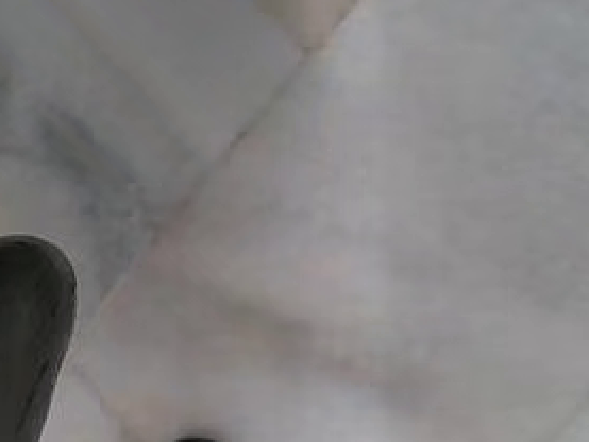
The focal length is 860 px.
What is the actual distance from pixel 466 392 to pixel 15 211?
1.195 feet

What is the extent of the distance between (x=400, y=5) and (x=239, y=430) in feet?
1.113

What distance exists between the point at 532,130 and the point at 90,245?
0.341m

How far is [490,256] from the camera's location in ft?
2.131

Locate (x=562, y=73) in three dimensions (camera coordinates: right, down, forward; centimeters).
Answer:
(19.8, -10.9, 65.9)

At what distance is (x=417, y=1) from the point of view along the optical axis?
25.94 inches

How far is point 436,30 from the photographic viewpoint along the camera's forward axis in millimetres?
658

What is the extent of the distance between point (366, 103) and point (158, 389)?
265 millimetres

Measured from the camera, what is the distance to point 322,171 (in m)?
0.649

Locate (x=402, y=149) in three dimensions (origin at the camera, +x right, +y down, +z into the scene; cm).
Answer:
(8.0, -5.2, 65.2)

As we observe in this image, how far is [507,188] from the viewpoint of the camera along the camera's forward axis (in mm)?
653

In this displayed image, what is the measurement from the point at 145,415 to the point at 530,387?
28.7 centimetres

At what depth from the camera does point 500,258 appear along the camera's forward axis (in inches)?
25.58

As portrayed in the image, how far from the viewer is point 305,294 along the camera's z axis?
0.644 metres

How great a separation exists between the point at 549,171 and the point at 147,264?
307 mm

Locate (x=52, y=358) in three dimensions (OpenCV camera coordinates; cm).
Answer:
(-2.7, 1.5, 9.3)

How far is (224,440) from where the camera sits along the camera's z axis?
0.634 m

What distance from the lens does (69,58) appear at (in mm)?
650
